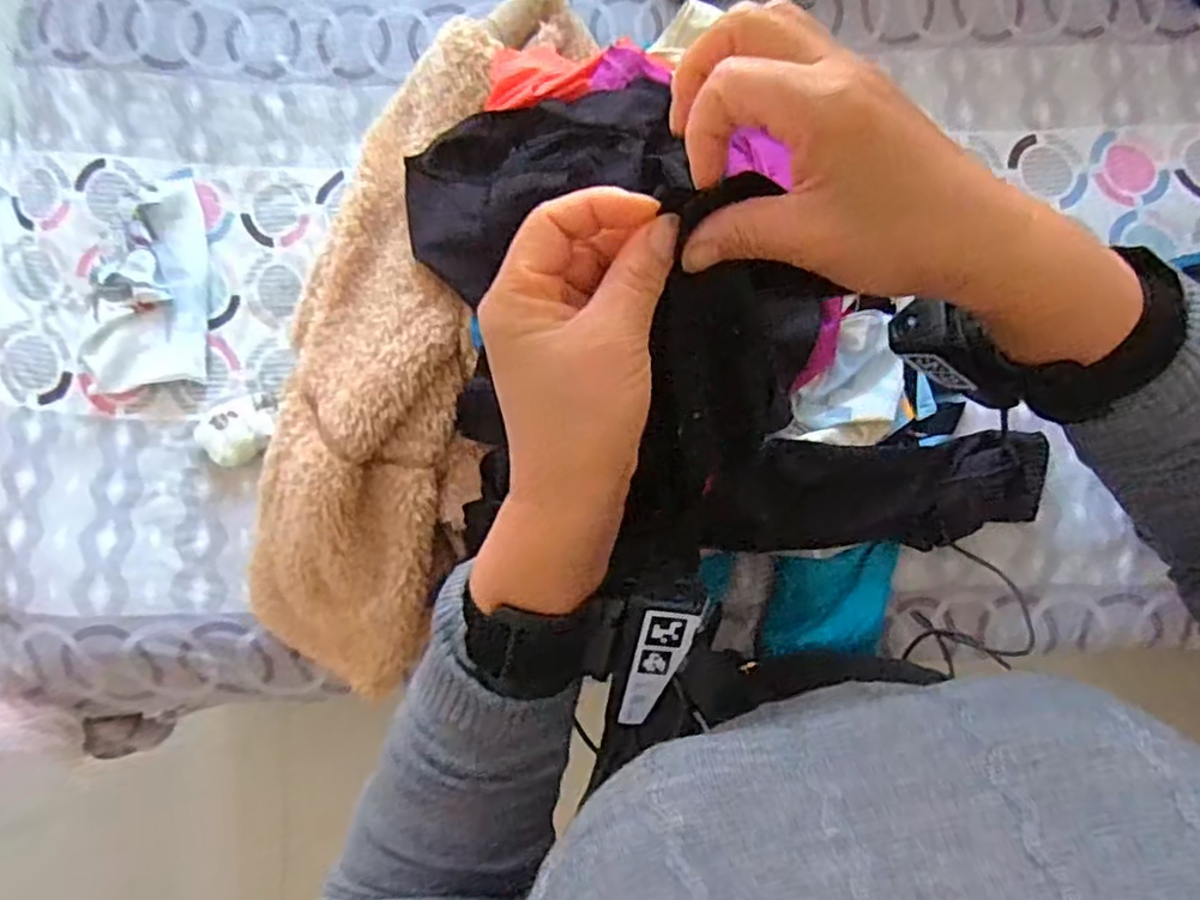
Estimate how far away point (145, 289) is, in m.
0.877
